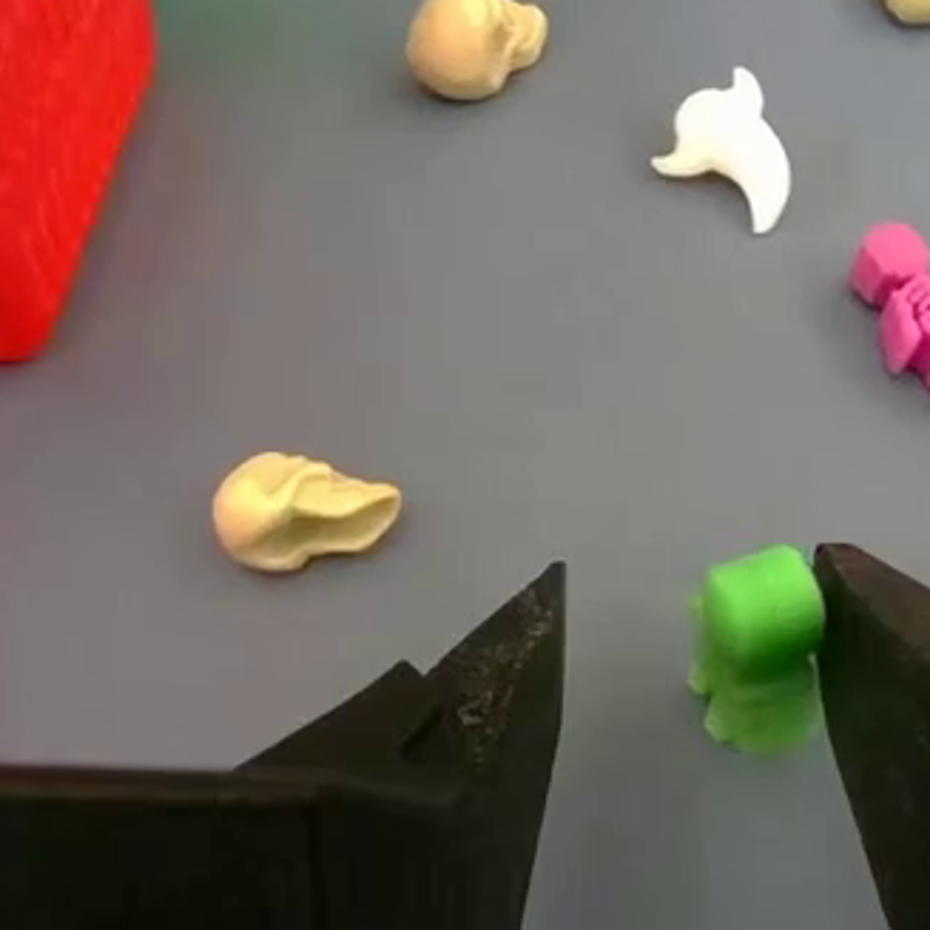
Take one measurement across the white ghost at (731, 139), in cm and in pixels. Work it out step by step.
Actual size ≈ 2.6 cm
Opposite edges: (678, 106), (789, 175)
Size in the image = √((789 − 678)² + (175 − 106)²) = 131 px
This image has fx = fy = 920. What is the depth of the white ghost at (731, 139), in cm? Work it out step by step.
Depth = focal length × actual size / size in the image = 920 × 2.6 / 131 = 18.3 cm
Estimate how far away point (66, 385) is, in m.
0.152
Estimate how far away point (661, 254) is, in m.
0.172
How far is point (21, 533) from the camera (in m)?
0.136
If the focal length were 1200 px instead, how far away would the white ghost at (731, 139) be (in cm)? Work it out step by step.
Depth = focal length × actual size / size in the image = 1200 × 2.6 / 131 = 23.8 cm
